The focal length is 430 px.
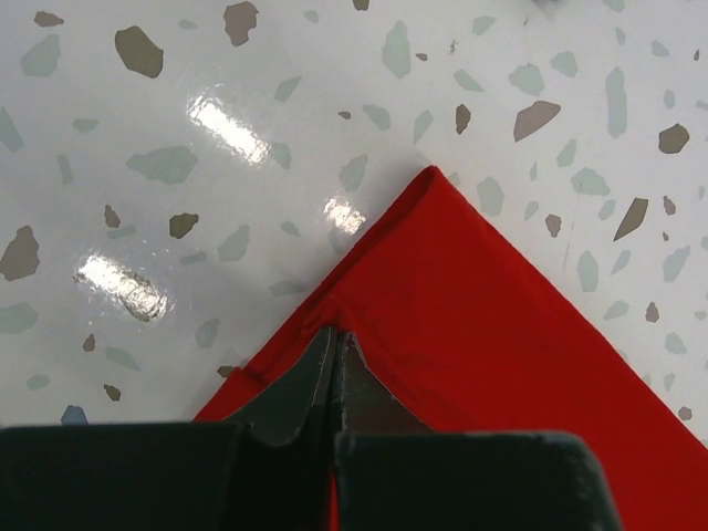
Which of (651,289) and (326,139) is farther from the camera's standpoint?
(651,289)

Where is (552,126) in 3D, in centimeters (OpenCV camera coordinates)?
(8.9, -6.6, 19.9)

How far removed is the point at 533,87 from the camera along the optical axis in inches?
7.67

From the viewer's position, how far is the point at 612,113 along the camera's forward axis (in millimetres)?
205

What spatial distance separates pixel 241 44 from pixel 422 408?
176 millimetres

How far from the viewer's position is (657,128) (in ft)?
0.697

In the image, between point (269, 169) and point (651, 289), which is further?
point (651, 289)

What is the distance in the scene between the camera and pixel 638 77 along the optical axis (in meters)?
0.206

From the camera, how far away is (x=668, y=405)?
0.771 feet

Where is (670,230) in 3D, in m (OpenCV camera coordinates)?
(0.161, -0.020, 0.222)

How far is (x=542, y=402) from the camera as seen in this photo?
219mm

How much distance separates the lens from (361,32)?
0.175 metres

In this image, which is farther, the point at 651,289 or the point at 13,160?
the point at 651,289

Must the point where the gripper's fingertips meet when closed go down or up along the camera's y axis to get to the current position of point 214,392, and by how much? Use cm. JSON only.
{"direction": "down", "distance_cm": 2.7}

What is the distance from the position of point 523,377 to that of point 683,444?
11.0 centimetres

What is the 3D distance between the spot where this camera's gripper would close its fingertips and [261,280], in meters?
0.049

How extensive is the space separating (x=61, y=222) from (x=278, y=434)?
143mm

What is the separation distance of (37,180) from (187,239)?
0.183ft

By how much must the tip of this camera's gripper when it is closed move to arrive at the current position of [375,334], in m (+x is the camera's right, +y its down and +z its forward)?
(0.015, 0.005, 0.047)

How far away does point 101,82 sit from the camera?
0.513ft

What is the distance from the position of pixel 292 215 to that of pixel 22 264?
0.332 feet

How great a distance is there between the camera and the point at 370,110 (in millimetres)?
180

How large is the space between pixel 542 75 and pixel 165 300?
19.1 cm

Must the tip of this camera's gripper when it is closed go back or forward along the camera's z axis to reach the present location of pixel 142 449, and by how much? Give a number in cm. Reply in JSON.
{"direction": "back", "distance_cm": 11.6}

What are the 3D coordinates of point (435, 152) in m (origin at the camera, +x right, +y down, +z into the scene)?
(0.032, -0.051, 0.188)
